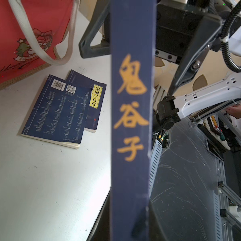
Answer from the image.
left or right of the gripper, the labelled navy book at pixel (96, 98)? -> left
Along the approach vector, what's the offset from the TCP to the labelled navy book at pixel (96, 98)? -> 14.8 inches
